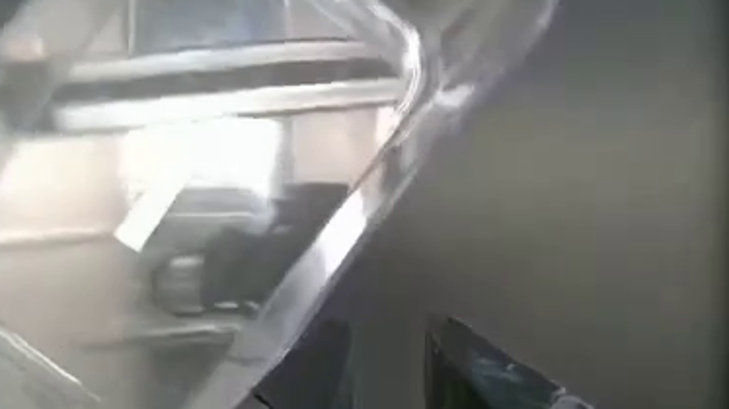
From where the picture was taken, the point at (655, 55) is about 27 centimeters away.
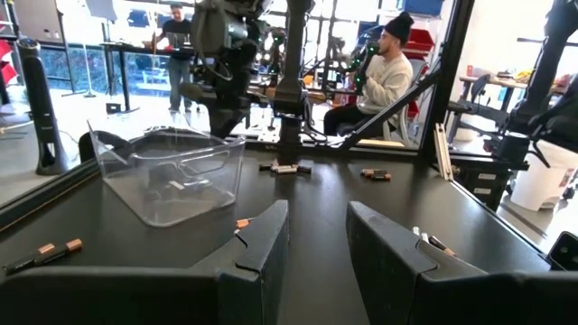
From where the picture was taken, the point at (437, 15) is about 342 centimeters away.
